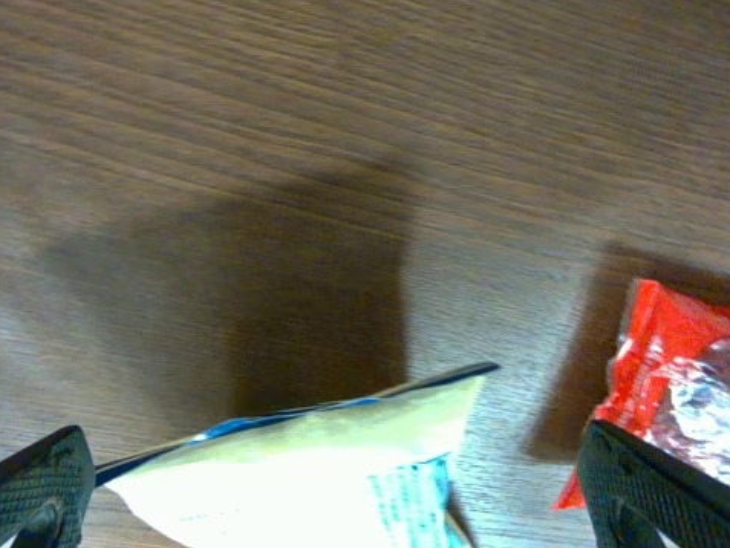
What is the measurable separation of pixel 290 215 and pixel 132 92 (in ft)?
0.222

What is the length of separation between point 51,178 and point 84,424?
0.107 m

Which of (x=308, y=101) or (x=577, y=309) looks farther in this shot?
(x=577, y=309)

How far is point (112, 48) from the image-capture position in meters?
0.159

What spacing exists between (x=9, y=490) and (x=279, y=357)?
0.456 ft

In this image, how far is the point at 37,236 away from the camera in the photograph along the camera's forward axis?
0.178 metres

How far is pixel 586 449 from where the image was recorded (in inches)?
3.73

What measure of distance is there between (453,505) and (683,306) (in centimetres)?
13.8

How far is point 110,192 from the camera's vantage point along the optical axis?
6.89 inches

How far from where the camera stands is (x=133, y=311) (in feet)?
0.631

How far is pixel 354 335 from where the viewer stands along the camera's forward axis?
0.206 m

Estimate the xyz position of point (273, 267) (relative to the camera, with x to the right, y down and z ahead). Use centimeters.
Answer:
(-3.6, -0.3, 19.2)

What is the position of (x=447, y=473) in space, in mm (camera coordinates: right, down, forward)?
(27, 65, 164)

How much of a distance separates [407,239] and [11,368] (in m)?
0.170

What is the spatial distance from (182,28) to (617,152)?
0.161 meters

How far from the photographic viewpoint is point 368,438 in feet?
0.511

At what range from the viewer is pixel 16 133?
0.539ft

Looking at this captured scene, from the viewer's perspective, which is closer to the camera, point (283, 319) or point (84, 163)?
point (84, 163)

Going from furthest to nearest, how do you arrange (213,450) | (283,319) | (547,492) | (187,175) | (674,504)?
(547,492) > (283,319) > (187,175) > (213,450) > (674,504)

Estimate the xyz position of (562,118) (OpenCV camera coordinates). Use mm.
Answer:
(71, -56, 183)

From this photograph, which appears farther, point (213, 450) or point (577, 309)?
point (577, 309)

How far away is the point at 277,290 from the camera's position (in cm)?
19.5

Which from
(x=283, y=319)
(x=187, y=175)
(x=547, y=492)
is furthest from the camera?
(x=547, y=492)
